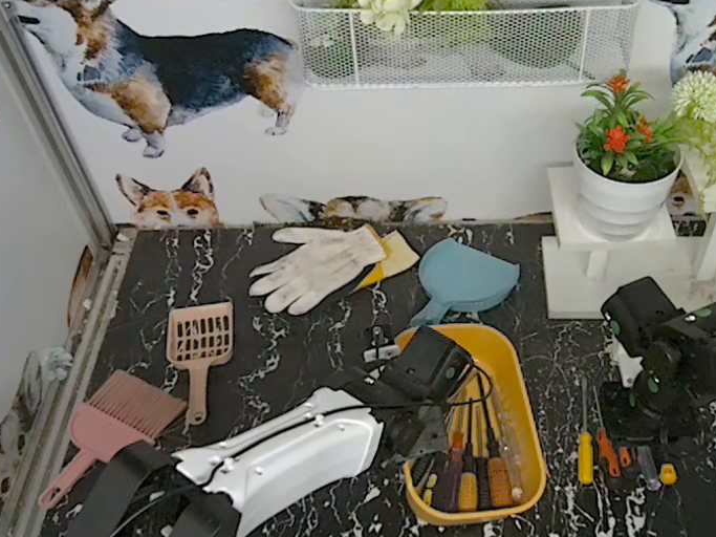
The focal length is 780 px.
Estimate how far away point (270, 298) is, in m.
1.122
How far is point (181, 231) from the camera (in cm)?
124.6
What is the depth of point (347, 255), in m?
1.181
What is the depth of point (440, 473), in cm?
92.6
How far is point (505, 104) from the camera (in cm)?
110.6
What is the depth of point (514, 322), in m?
1.124
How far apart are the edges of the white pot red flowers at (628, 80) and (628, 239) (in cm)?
19.4
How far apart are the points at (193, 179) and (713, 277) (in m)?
0.797
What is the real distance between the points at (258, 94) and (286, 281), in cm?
26.6
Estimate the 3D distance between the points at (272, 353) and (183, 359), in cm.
12.1
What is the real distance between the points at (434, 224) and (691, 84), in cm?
48.0
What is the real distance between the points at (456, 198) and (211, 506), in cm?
84.2
